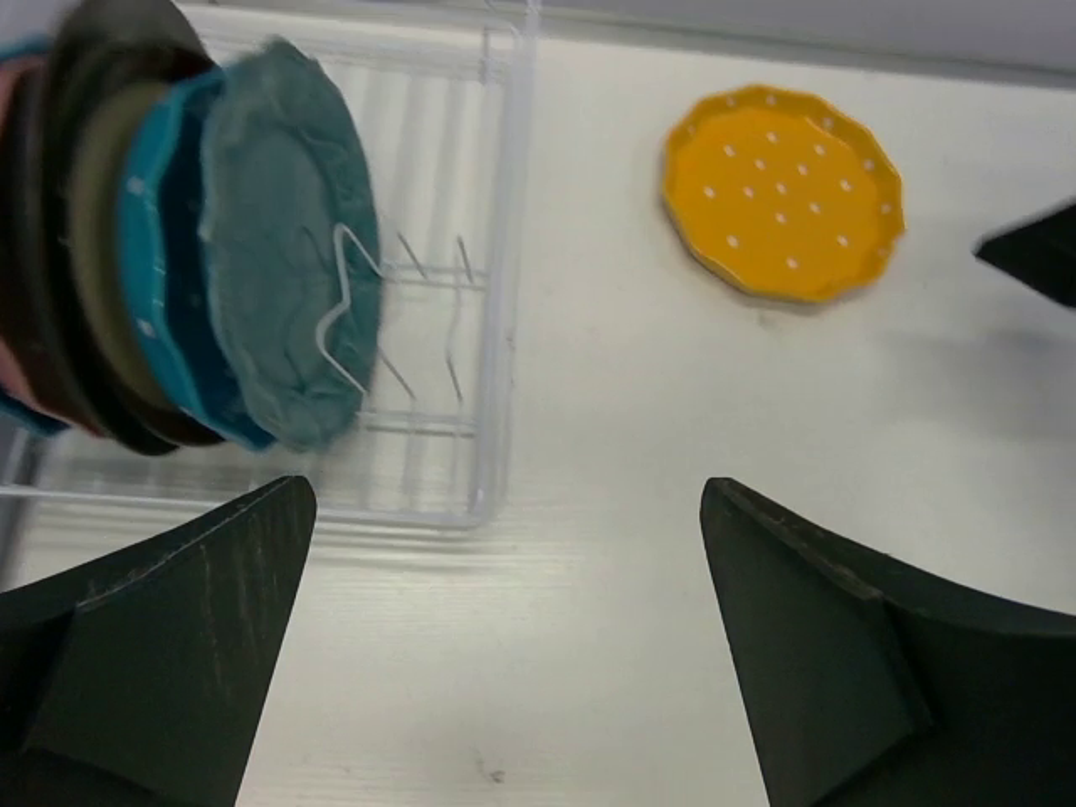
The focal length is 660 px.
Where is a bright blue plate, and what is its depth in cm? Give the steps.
Location: (158, 202)
Edge pixels: (161, 102), (206, 425)
Apparent size = √((206 - 161)² + (425 - 102)²) = 326 px
Real size ≈ 13.2 cm
Distance = focal length × real size / apparent size = 660 × 13.2 / 326 = 26.7 cm
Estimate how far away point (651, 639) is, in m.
0.402
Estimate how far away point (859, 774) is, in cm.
8.0
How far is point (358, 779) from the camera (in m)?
0.365
